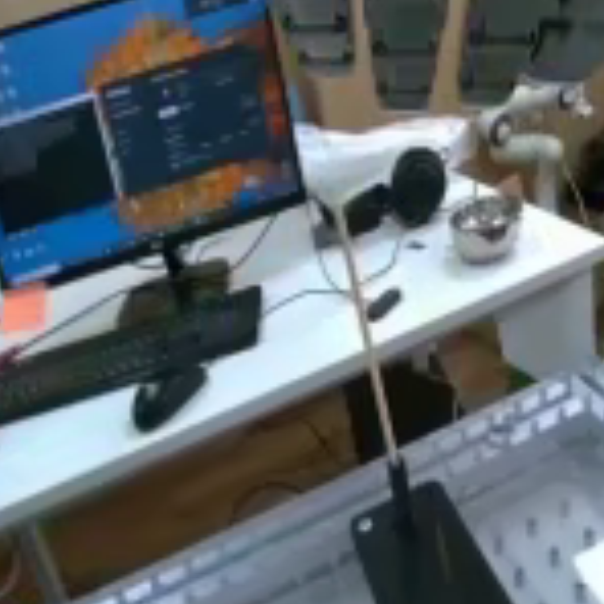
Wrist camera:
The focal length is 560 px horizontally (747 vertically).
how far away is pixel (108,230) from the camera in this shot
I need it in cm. 103.2 cm.
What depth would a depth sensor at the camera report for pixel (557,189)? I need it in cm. 267.5 cm.
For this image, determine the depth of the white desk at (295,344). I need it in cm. 79.9 cm.
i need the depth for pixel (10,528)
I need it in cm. 70.2 cm.
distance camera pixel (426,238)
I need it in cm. 97.6 cm.
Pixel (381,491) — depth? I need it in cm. 41.4 cm.
